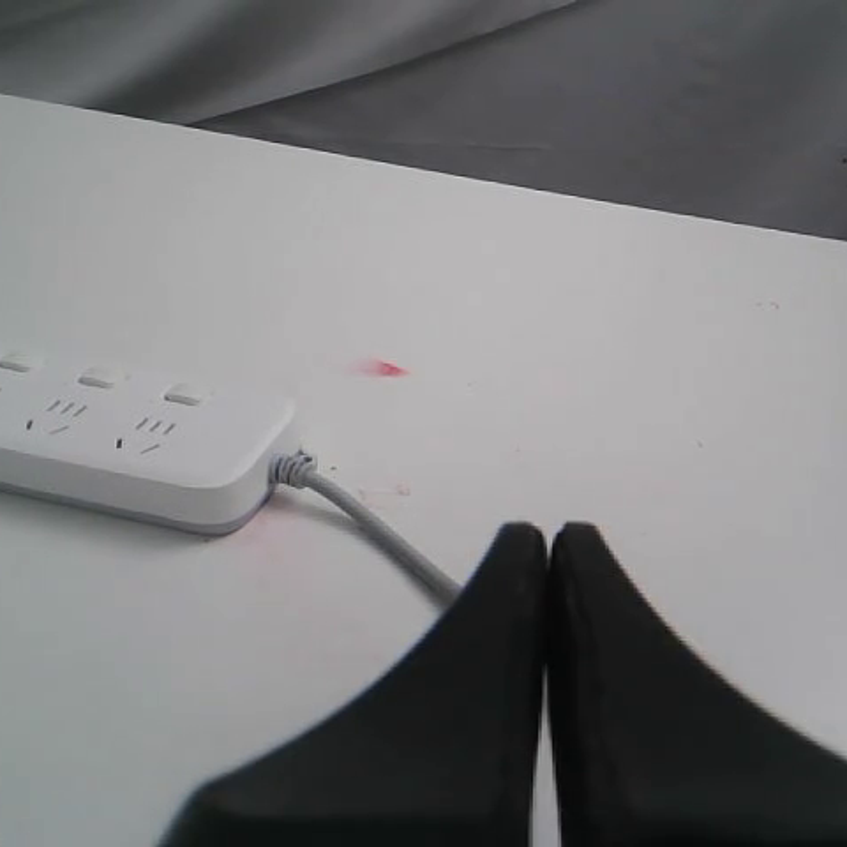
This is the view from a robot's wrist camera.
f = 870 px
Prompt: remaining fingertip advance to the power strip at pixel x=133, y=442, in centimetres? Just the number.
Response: 23.5

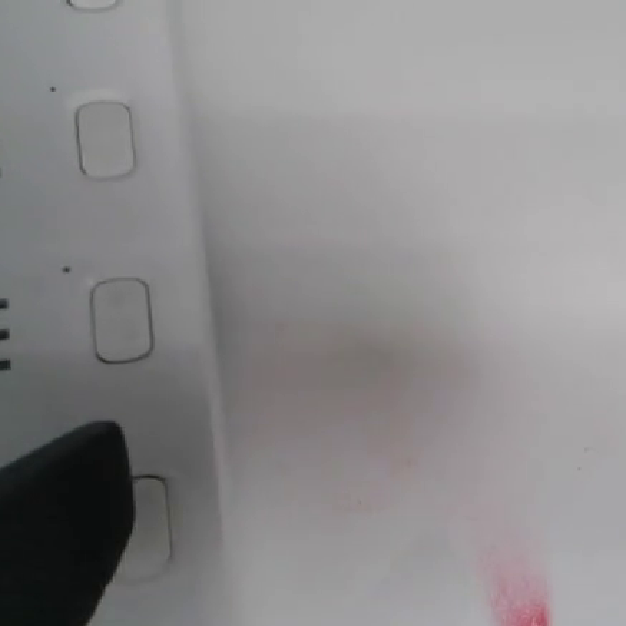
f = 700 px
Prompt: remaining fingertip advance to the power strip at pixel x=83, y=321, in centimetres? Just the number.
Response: 3.9

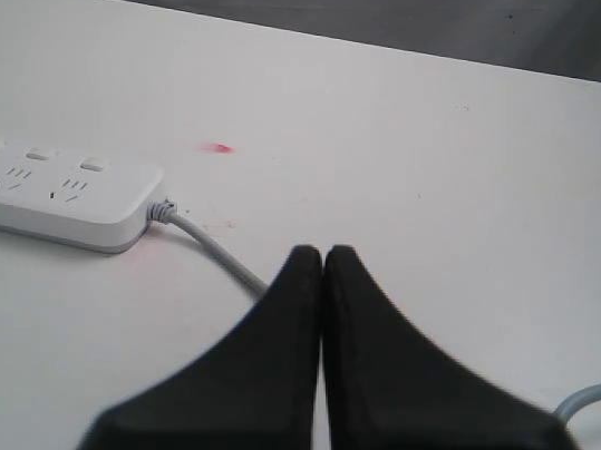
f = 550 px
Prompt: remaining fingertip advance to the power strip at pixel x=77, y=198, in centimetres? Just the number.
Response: 23.2

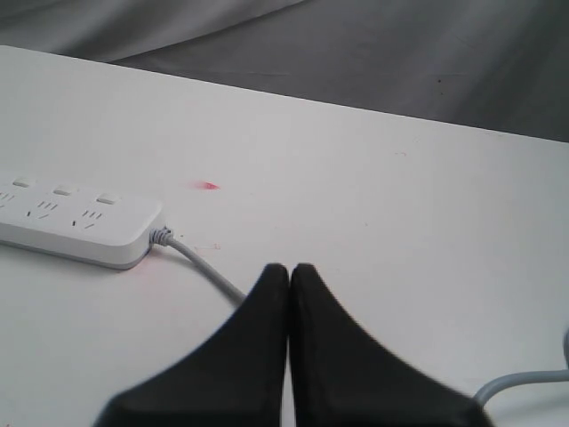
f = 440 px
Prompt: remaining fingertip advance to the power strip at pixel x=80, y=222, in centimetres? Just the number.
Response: 23.5

